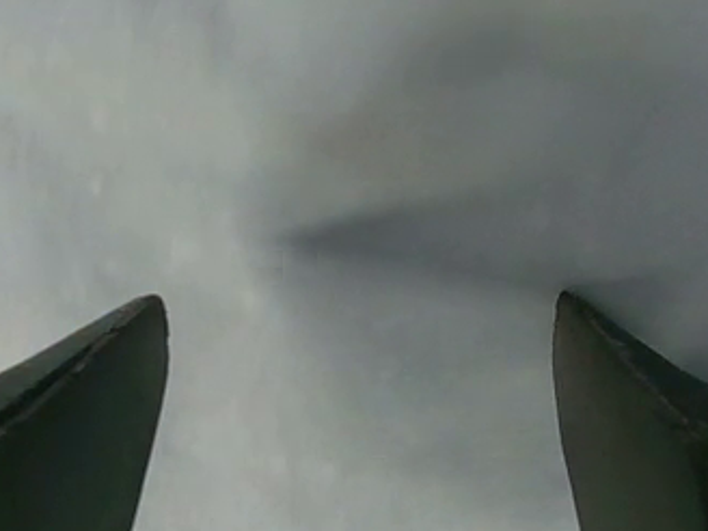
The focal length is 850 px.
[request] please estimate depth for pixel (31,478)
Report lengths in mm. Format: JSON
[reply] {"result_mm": 96}
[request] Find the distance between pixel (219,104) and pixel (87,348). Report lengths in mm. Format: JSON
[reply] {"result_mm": 62}
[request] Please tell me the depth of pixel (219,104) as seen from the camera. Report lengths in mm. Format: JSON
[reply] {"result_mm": 162}
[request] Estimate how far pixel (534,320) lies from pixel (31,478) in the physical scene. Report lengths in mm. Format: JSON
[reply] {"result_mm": 91}
